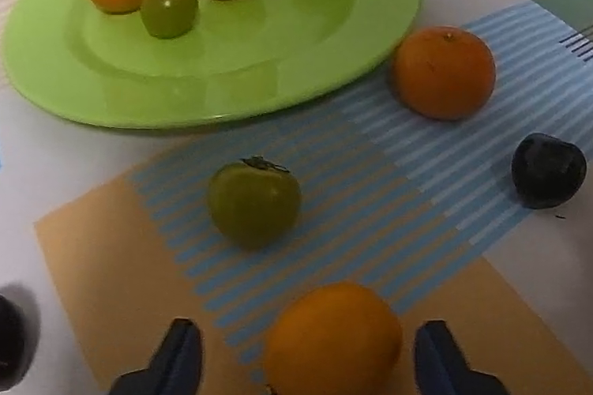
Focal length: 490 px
Would pulling the dark round fruit at (548, 167) to the right bring it closer to the centre of the photo?
no

Suppose the dark round fruit at (548, 167) gets towed away from the green fruit at (254, 196). Which side of the dark round fruit at (548, 167) is at the back, right or left?
left

Rotate this image 180 degrees: would the green fruit at (254, 196) then appear lower than the orange at (333, 346)?
yes

